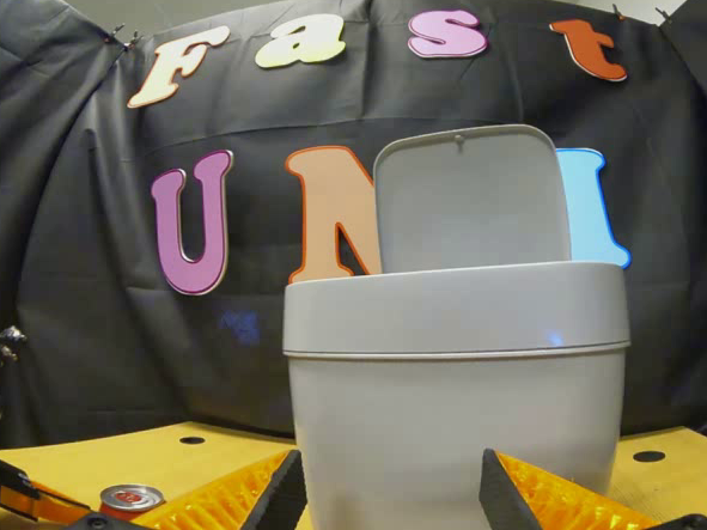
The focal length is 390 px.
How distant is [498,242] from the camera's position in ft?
1.10

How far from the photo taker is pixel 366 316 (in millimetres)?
189

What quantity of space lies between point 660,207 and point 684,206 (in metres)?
0.06

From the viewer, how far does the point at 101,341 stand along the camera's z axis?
752mm

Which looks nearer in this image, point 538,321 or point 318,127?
point 538,321

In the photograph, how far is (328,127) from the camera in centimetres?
71.7

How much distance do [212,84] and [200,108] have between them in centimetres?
8.7

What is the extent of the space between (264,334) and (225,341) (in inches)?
3.82

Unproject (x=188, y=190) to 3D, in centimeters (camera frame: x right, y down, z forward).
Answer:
(-36.0, -18.5, 76.1)

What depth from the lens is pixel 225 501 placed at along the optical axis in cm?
9.4

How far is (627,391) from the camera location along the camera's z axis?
1.739 ft

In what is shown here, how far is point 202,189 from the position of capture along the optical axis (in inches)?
29.59

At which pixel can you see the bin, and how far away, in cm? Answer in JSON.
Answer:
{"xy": [457, 449], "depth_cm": 16.1}

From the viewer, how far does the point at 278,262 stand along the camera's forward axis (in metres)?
0.71

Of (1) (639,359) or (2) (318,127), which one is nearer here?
(1) (639,359)

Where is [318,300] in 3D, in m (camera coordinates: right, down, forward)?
(-0.019, 0.022, 0.203)

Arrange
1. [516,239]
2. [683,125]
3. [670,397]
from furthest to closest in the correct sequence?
[683,125] > [670,397] > [516,239]

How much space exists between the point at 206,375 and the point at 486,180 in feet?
2.34
